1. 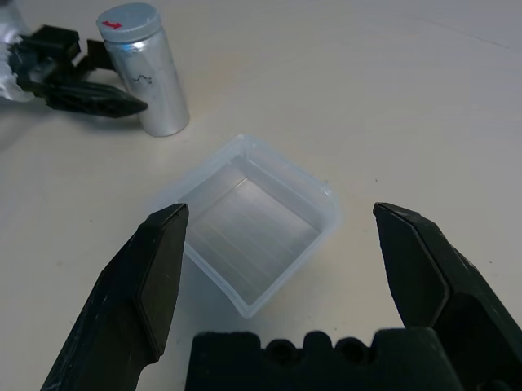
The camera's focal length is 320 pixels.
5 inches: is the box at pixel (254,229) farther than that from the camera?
yes
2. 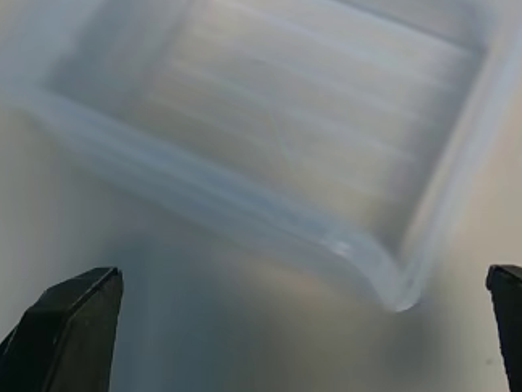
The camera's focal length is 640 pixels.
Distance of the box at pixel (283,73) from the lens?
Roughly 6.4 inches from the viewpoint.
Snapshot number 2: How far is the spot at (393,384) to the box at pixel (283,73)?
Close to 3.2 inches.
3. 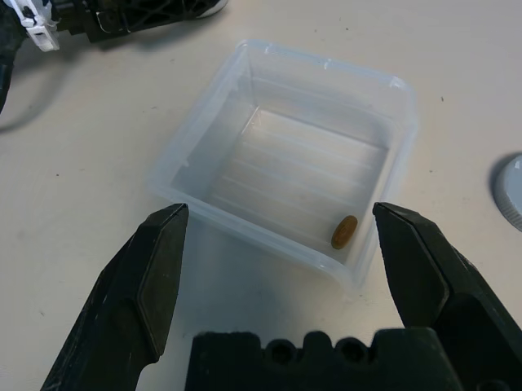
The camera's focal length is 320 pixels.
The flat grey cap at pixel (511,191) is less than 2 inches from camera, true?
no
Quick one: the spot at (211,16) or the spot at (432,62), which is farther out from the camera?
The spot at (211,16) is further.
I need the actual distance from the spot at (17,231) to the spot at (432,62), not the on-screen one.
Around 9.9 inches.
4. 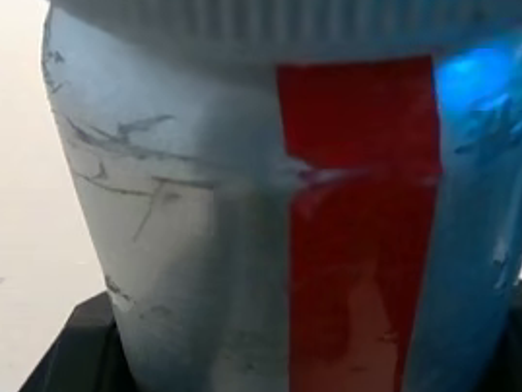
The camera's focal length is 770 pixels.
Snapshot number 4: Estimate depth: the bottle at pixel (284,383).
About 3.1 inches from the camera.
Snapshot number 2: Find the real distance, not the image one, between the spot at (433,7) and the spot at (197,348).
Roughly 4.2 inches.
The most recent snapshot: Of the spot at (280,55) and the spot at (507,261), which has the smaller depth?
Should be the spot at (280,55).
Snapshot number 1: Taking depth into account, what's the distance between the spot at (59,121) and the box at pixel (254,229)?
Roughly 11.1 inches.
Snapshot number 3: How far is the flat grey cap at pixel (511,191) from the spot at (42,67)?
The distance is about 12.0 inches.
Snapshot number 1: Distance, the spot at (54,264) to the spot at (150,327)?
Just about 9.1 inches.
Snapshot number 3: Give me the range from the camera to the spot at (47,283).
6.0 inches or so.
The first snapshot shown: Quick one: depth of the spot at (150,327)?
I'd estimate 3.1 inches.
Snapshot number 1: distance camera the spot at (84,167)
Approximately 13.0 inches.
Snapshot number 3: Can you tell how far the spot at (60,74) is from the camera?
It's 9.2 inches away.
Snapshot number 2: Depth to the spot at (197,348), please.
Estimated at 5.2 inches.
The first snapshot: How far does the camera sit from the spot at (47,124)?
14.8 inches.
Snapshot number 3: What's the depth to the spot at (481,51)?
Maybe 7.3 inches.
